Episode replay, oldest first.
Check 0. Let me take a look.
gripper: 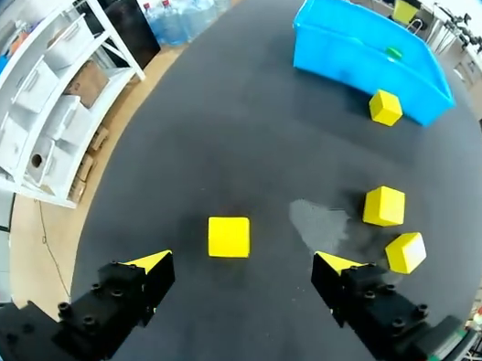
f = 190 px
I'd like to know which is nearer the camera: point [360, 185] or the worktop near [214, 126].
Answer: point [360, 185]
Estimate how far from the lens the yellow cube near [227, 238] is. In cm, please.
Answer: 14.2
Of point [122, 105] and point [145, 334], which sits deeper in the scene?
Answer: point [122, 105]
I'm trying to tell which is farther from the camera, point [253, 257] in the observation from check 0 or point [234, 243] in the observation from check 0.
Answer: point [253, 257] in the observation from check 0
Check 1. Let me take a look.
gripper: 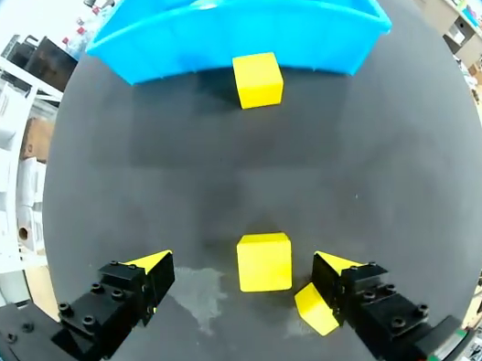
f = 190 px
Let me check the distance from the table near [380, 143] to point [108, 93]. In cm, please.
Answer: 28.2
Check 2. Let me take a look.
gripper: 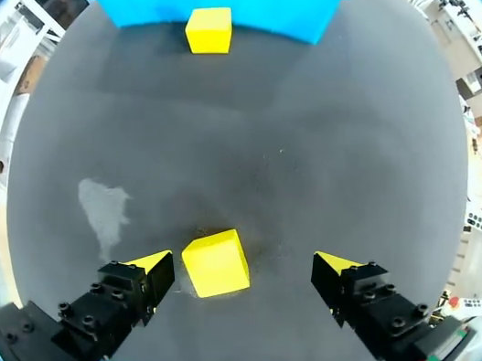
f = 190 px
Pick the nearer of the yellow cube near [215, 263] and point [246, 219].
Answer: yellow cube near [215, 263]
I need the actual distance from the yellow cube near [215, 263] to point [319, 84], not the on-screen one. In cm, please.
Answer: 15.0
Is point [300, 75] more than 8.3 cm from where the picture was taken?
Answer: yes
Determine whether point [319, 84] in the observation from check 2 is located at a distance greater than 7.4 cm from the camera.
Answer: yes
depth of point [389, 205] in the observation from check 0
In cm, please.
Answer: 13.3
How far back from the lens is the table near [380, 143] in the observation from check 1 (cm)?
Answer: 12.9
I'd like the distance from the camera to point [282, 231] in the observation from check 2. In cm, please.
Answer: 12.6
